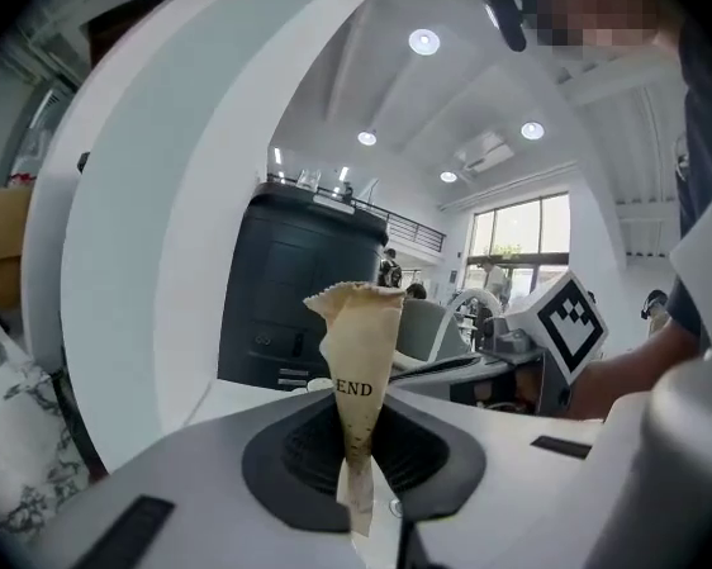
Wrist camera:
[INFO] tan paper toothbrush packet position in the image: (356, 373)
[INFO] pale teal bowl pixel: Pale teal bowl not found
